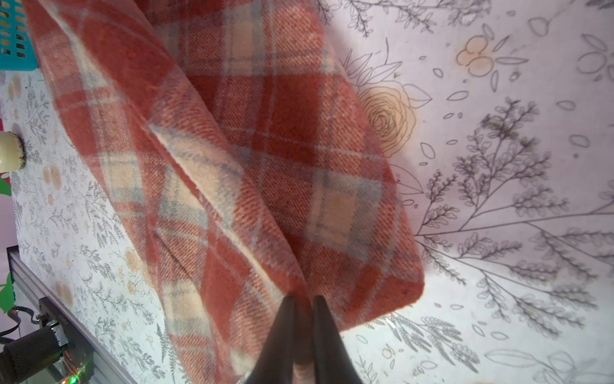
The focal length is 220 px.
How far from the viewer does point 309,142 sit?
0.132m

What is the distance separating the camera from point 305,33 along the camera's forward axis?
0.125m

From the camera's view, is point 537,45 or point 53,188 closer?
point 537,45

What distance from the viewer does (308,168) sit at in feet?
0.439

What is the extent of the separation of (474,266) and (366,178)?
0.071 meters

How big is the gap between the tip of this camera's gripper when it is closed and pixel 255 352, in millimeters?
65

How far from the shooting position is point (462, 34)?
4.14 inches

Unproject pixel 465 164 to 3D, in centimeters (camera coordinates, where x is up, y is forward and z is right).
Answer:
(1.1, 11.1, 8.4)

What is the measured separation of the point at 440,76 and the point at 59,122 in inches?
19.15

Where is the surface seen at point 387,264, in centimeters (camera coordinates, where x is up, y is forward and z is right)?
(-3.9, 11.7, 4.6)

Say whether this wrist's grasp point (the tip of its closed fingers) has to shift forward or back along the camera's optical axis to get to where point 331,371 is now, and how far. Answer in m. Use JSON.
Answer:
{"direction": "back", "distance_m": 0.036}

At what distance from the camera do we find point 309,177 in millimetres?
134

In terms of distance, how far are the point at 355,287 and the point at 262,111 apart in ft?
0.389

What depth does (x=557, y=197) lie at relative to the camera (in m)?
0.097

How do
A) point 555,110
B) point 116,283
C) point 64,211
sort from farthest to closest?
point 64,211 → point 116,283 → point 555,110

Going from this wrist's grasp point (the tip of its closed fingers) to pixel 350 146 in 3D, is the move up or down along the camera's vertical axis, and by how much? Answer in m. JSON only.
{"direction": "up", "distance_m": 0.072}

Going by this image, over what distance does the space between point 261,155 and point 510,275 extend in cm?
15.1

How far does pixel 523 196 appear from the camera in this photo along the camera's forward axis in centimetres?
10.2

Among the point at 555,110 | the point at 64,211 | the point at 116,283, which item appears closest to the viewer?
the point at 555,110

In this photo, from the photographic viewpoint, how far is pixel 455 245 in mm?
117

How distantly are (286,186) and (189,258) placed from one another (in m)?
0.109

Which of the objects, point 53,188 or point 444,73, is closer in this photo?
point 444,73

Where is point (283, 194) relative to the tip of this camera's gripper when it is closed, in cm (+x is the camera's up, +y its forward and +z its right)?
(4.6, 4.6, -1.2)

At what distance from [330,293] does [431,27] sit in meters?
0.146

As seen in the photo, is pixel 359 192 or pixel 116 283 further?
pixel 116 283

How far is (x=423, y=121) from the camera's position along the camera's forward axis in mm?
117

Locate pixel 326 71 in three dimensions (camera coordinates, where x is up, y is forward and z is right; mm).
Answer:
(62, 124, 14)
